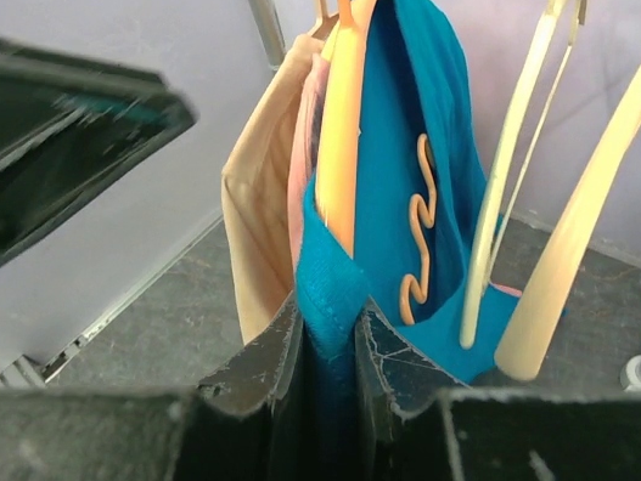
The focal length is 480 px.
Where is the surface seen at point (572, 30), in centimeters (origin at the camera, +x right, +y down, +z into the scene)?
(28.7, -23.9, 53.1)

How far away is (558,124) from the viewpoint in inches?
25.40

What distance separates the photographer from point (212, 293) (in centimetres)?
84.7

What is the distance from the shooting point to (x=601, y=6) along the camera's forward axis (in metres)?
0.516

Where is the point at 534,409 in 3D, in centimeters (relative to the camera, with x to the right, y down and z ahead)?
(1.5, 1.2, 3.3)

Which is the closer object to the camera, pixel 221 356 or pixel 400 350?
pixel 400 350

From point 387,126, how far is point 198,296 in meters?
0.699

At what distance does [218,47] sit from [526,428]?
0.964 metres

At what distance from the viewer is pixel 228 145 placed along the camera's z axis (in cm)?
100.4

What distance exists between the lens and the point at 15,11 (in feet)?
2.127

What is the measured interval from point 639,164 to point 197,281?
71.8cm

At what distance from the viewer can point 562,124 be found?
642mm

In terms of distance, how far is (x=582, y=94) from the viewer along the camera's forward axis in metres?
0.595

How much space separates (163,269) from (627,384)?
30.53 inches

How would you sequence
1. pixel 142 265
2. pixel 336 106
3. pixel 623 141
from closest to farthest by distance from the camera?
pixel 336 106, pixel 623 141, pixel 142 265

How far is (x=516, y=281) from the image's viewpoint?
0.733 metres

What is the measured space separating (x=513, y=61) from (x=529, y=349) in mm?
486

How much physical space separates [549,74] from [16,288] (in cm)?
87.1

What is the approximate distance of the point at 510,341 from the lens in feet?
0.940

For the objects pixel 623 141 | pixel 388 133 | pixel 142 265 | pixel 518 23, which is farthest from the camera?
pixel 142 265

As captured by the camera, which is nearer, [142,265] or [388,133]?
[388,133]

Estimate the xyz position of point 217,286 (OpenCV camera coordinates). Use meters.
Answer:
(-0.184, 0.082, 0.855)

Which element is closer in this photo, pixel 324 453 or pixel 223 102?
pixel 324 453
